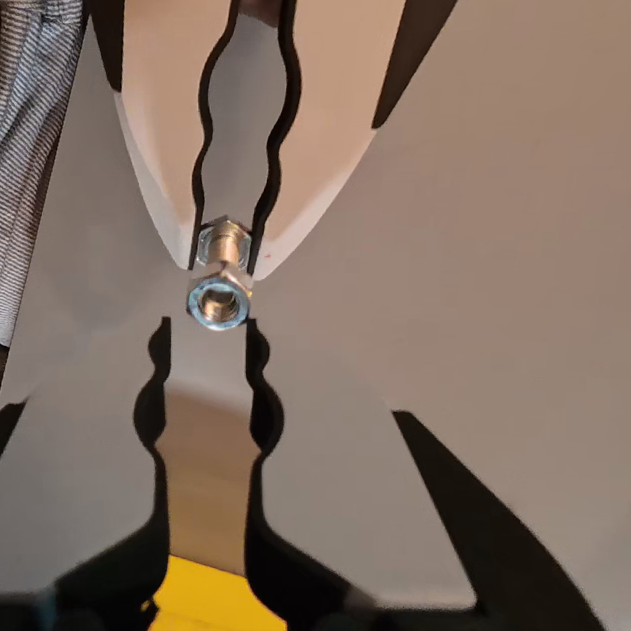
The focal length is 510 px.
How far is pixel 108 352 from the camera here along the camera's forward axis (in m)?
0.103

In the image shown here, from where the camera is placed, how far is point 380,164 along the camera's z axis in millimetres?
272

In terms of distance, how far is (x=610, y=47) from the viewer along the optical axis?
0.268 meters

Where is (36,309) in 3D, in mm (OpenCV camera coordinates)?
(-165, -3, 273)

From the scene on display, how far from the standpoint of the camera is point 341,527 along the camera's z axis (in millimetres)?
74

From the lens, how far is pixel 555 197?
0.961 feet

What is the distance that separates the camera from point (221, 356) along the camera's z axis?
30.2 cm

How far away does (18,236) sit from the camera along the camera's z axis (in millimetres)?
316

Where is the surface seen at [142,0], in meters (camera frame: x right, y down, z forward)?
(-0.044, -0.077, 0.126)

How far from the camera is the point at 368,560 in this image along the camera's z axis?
0.070 metres

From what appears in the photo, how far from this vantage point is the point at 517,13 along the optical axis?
0.840 feet
